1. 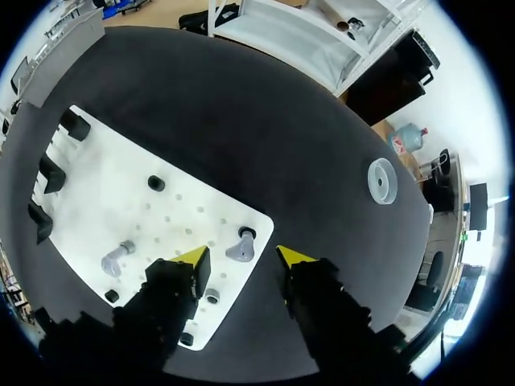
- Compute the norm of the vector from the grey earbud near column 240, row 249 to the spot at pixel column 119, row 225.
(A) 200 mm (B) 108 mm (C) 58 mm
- B
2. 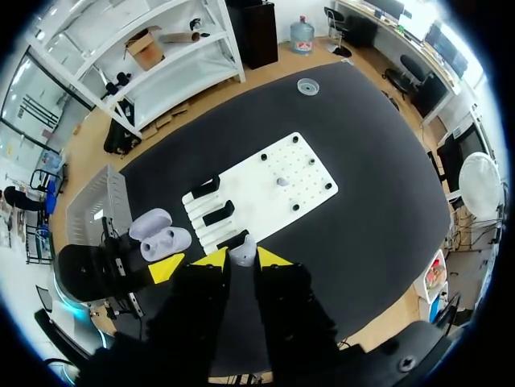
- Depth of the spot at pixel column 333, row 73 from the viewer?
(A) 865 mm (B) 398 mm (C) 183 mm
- B
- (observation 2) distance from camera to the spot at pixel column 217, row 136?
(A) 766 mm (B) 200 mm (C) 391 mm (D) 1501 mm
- C
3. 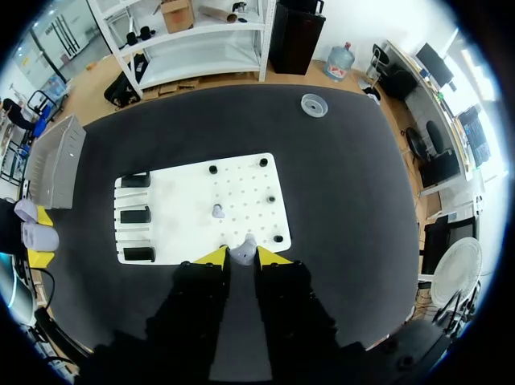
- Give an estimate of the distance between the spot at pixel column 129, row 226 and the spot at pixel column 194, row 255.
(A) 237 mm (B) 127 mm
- B
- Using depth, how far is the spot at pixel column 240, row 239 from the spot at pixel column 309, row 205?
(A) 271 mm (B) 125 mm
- B
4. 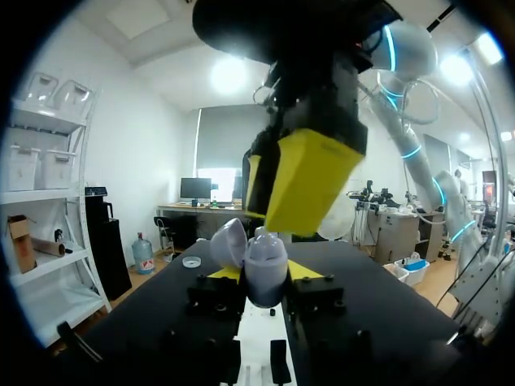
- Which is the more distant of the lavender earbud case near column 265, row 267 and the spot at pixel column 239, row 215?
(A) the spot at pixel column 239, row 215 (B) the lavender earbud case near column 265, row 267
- A
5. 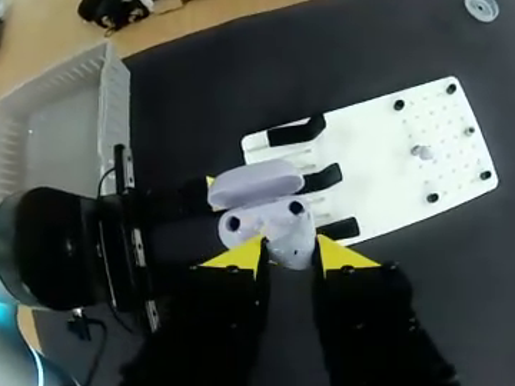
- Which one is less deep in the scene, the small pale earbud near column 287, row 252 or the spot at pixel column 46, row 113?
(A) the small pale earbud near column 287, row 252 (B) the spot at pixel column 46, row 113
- A
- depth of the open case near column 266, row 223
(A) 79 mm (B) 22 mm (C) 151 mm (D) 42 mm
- C
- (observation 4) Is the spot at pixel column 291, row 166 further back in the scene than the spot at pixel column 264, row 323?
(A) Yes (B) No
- B
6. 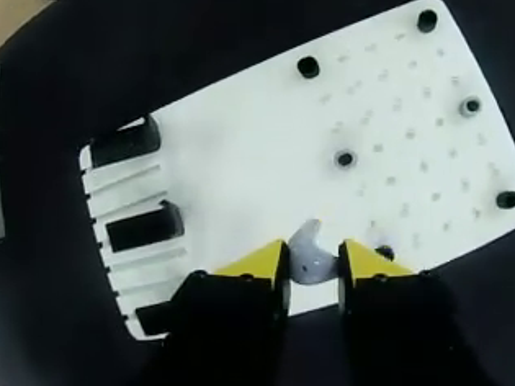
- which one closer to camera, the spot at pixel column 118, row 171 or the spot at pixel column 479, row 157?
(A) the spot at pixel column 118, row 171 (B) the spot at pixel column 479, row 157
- B
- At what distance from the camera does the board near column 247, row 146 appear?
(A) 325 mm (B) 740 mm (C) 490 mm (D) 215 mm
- D
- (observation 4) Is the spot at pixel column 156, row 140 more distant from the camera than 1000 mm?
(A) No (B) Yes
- B
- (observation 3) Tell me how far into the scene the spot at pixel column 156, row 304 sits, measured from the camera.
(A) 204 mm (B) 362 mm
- A
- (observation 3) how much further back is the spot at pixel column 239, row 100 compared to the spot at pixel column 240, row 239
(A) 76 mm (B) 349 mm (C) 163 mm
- A
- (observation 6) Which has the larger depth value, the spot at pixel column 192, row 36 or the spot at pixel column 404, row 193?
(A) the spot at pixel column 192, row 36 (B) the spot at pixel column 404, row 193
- A
